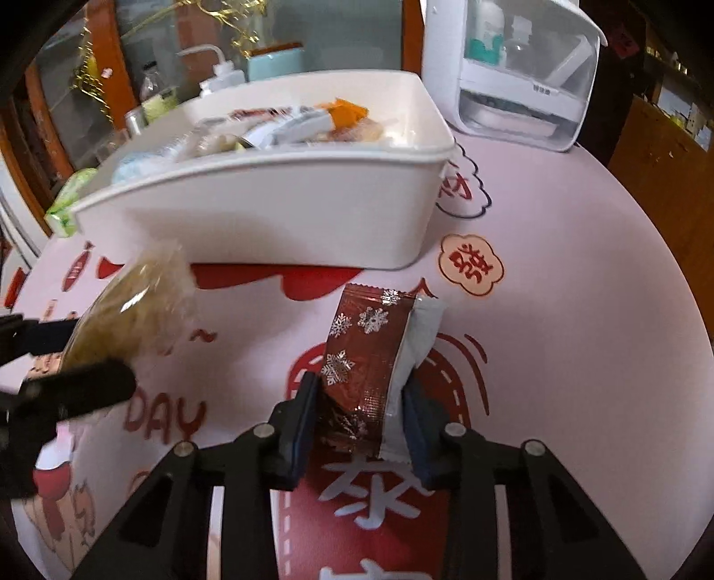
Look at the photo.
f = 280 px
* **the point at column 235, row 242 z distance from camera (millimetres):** 155
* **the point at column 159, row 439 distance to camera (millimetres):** 115
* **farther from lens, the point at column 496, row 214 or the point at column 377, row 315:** point at column 496, row 214
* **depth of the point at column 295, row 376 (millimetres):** 139
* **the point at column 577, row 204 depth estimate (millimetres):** 229
